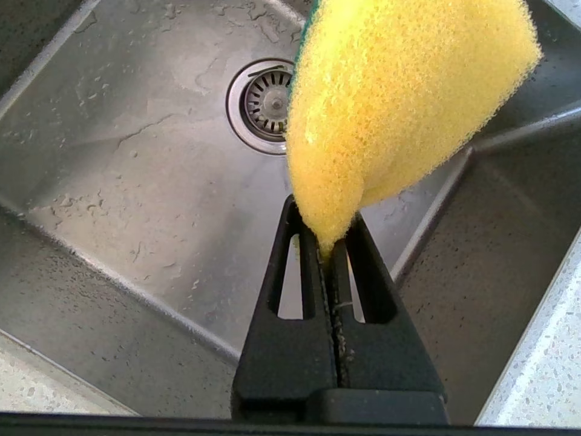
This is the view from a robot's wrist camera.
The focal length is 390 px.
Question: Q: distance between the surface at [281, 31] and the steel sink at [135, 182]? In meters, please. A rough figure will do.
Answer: approx. 0.24 m

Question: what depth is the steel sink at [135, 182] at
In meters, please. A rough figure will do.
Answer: approx. 0.41 m

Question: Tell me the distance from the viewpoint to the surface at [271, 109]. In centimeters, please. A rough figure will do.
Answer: approx. 45 cm

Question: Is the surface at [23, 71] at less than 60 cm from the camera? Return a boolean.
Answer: true

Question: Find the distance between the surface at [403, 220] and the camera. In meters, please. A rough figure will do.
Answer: approx. 0.45 m

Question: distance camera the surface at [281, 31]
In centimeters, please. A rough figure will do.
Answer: approx. 46 cm

